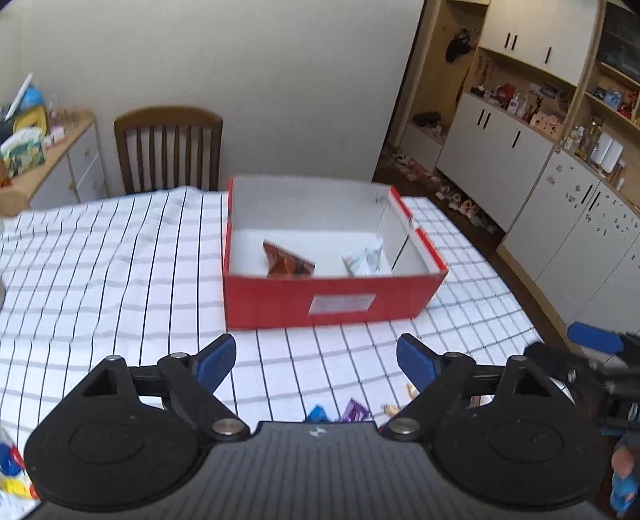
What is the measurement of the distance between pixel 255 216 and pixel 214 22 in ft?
2.735

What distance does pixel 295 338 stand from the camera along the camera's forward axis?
0.373 meters

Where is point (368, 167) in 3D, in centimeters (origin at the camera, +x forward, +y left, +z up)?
(140.3, -25.4, 49.2)

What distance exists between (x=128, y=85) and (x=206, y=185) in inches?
20.61

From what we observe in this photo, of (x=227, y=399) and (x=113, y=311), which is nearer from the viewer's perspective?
(x=227, y=399)

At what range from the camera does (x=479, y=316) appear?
0.459 m

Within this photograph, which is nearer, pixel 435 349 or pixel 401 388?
pixel 401 388

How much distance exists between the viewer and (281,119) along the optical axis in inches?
43.26

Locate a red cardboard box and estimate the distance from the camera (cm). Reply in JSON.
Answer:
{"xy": [328, 304], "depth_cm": 35.2}

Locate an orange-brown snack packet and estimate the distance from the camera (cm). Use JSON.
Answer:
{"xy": [286, 262], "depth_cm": 39.5}

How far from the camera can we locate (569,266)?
54.96 inches

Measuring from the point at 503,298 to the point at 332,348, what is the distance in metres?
0.376

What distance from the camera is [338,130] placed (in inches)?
47.59

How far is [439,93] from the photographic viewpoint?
8.348 feet

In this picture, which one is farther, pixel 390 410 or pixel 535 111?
pixel 535 111

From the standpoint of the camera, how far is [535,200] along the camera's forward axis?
1609 millimetres

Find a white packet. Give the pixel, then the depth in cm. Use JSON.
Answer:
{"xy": [362, 262], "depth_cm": 43.7}

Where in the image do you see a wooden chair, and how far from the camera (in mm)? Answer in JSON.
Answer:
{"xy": [168, 148], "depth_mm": 1001}

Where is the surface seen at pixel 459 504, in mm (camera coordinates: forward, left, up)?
(35, -25, -41)

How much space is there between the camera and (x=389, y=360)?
374 mm

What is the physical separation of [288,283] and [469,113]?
2476 millimetres
